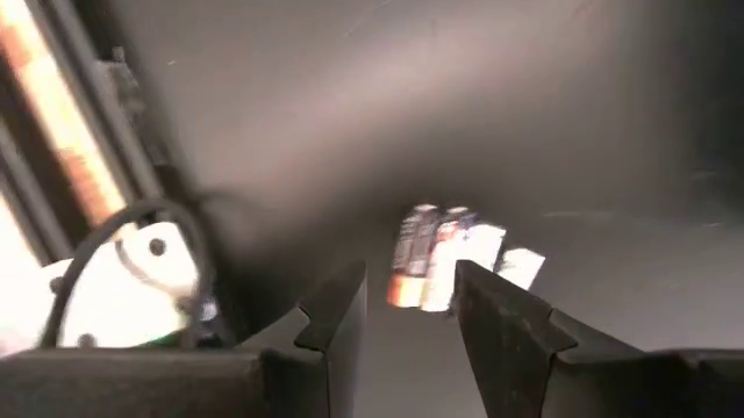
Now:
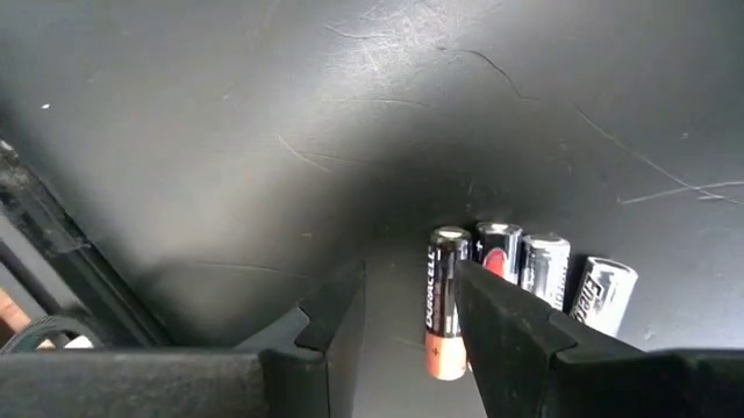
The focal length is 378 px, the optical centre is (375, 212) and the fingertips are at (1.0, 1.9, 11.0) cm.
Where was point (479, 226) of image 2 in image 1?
[447, 206]
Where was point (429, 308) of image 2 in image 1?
[399, 255]
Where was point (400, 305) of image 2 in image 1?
[376, 248]
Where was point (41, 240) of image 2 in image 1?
[146, 152]
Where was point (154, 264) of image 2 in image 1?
[212, 188]
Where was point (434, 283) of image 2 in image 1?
[406, 239]
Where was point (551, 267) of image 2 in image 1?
[490, 242]
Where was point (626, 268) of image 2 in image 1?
[537, 254]
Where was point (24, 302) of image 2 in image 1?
[126, 190]
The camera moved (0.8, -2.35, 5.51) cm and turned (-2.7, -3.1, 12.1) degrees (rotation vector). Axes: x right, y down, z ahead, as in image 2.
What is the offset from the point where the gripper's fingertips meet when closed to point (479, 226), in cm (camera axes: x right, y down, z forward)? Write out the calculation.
In image 1: (447, 206)
Lens distortion: small
Corrected for the turn = (447, 206) rotated by (2.7, 3.1, -12.1) degrees = (464, 171)
Parallax in y = 171 - 226 = -55 px
Pixels from centre = 171 - 212 = -41 px
Depth = (focal length * move down - pixels from centre * move ahead) / parallax = (378 * (-2.35) - (-41) * 5.51) / (-55) = (-888.3 - (-225.91)) / (-55) = -662.39 / (-55) = 12.0 cm
Right of the camera = (x - centre x) * depth / focal length = (479 - 375) * 12.0 / 378 = 3.3 cm
Down from the camera = (y - centre y) * depth / focal length = (226 - 212) * 12.0 / 378 = 0.4 cm
Offset = (right, down, depth) - fingertips = (3.3, 0.4, 12.0) - (1.0, 1.9, 11.0) = (2.3, -1.5, 1.0) cm
Is that point where the fingertips would close? maybe
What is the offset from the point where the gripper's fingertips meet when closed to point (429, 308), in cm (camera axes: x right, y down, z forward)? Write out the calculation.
In image 1: (399, 255)
Lens distortion: small
Corrected for the turn = (399, 255) rotated by (2.7, 3.1, -12.1) degrees = (426, 229)
Parallax in y = 229 - 308 = -79 px
Pixels from centre = 229 - 212 = 17 px
Depth = (focal length * move down - pixels from centre * move ahead) / parallax = (378 * (-2.35) - 17 * 5.51) / (-79) = (-888.3 - 93.67) / (-79) = -981.97 / (-79) = 12.4 cm
Right of the camera = (x - centre x) * depth / focal length = (429 - 375) * 12.4 / 378 = 1.8 cm
Down from the camera = (y - centre y) * depth / focal length = (308 - 212) * 12.4 / 378 = 3.1 cm
Offset = (right, down, depth) - fingertips = (1.8, 3.1, 12.4) - (1.0, 1.9, 11.0) = (0.8, 1.2, 1.4) cm
Is that point where the fingertips would close? maybe
